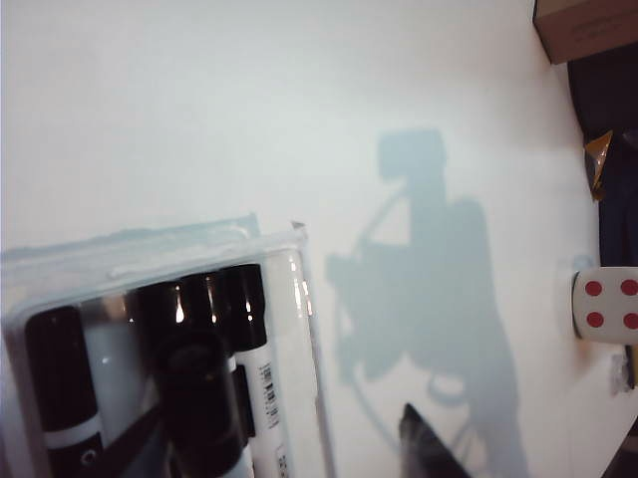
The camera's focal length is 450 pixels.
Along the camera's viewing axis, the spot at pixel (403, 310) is 27 cm out.
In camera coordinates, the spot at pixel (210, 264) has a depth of 16 cm.
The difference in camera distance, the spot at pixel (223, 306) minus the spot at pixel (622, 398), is -49 cm.
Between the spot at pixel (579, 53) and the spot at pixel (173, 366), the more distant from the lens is the spot at pixel (579, 53).
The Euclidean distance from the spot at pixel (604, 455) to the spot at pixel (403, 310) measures 49 cm.
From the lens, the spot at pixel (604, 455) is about 57 cm away.
